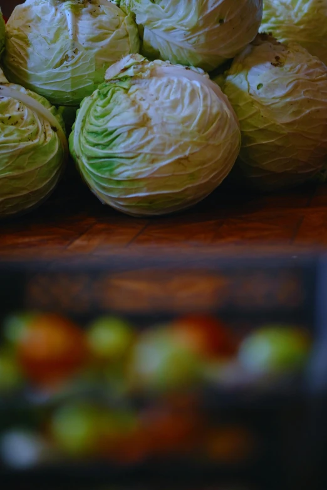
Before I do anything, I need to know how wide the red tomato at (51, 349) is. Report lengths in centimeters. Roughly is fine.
approx. 7 centimeters
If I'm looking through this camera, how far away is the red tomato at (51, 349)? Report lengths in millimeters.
approx. 751 millimeters
